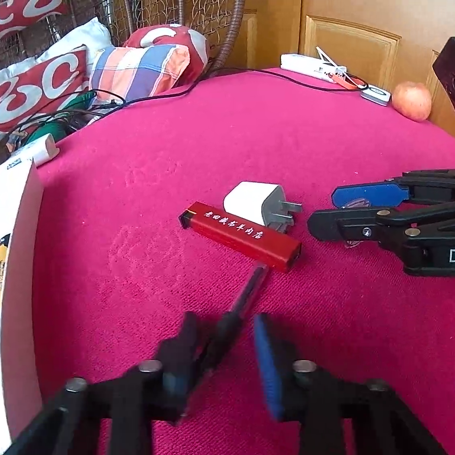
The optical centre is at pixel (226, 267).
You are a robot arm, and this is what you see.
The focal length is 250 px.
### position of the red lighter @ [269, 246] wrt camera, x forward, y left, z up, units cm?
12.9, -2.4, 0.8

